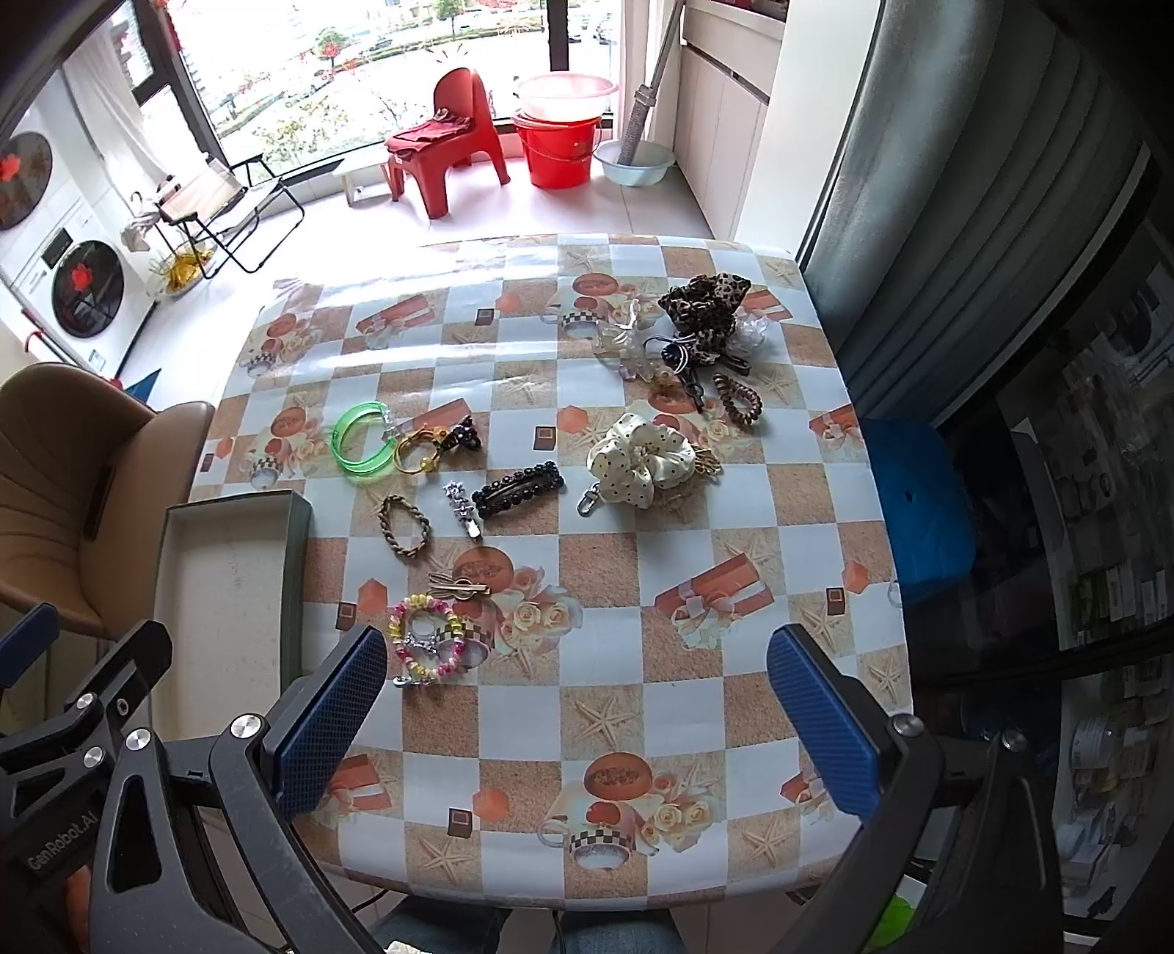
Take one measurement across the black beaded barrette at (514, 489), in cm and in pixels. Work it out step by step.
Physical size ≈ 8.0 cm
Edges: (475, 505), (558, 472)
Apparent size = √((558 − 475)² + (505 − 472)²) = 89 px
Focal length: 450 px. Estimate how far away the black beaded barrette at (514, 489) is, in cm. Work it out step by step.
Depth = focal length × physical size ÷ apparent size = 450 × 8.0 ÷ 89 = 40.4 cm
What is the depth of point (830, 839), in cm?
26.6
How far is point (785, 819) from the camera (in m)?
0.280
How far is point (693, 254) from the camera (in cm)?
50.8
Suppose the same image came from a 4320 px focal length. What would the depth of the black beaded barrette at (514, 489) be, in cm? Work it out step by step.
Depth = focal length × physical size ÷ apparent size = 4320 × 8.0 ÷ 89 = 388.3 cm
